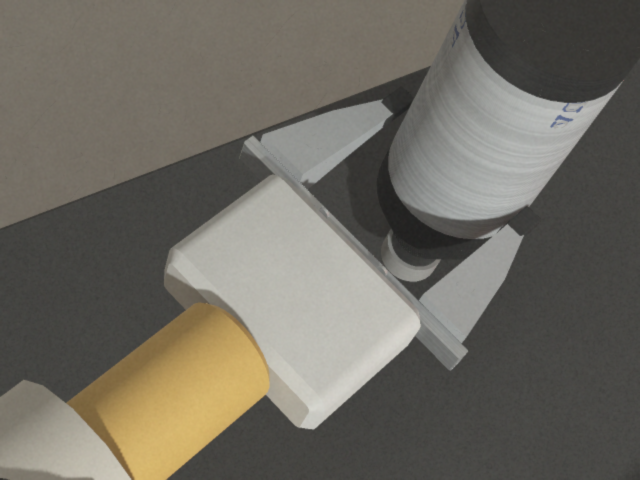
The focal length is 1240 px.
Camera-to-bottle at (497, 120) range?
48.2 centimetres

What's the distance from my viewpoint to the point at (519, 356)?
65.4 centimetres

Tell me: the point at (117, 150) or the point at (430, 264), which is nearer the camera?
The point at (430, 264)

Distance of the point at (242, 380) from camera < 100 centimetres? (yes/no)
Yes

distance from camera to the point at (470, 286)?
51.3 centimetres

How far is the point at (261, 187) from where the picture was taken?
50.6 centimetres

